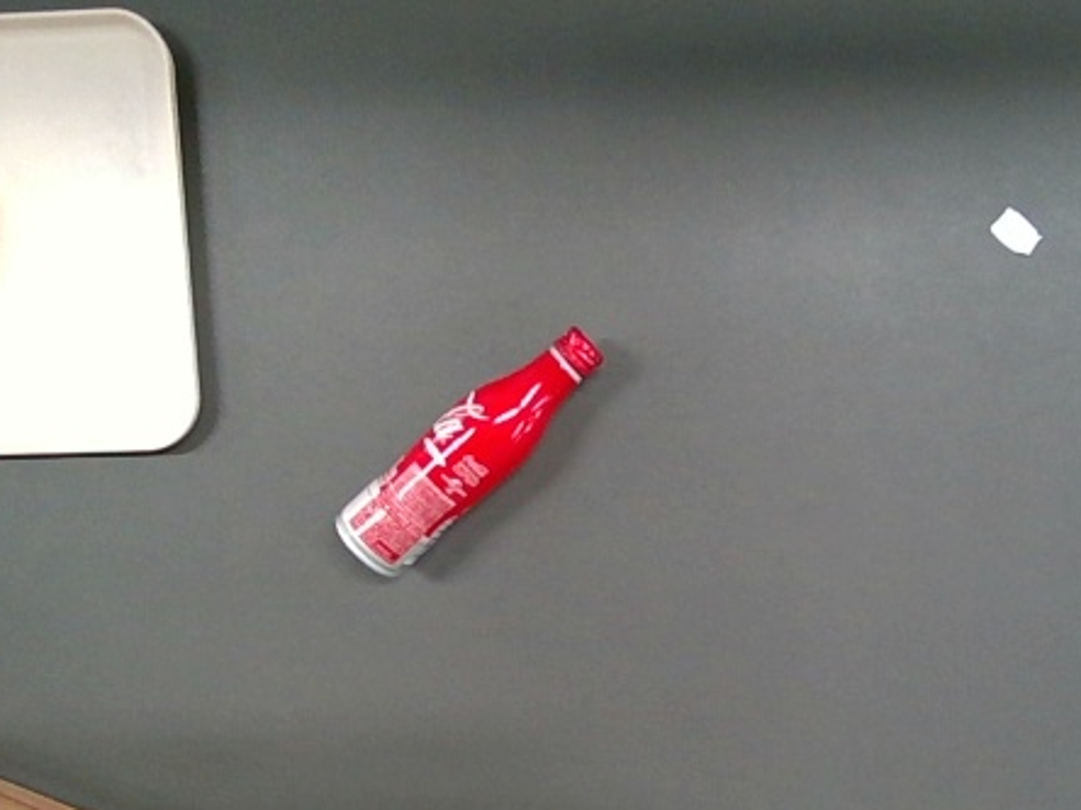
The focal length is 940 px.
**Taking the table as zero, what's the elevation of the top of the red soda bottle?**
4.6 centimeters

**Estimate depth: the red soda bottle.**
54.6 centimeters

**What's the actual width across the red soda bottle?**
5.2 centimeters

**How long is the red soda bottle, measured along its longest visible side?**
18.9 centimeters

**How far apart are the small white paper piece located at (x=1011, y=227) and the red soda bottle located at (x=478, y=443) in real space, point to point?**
34.8 centimeters

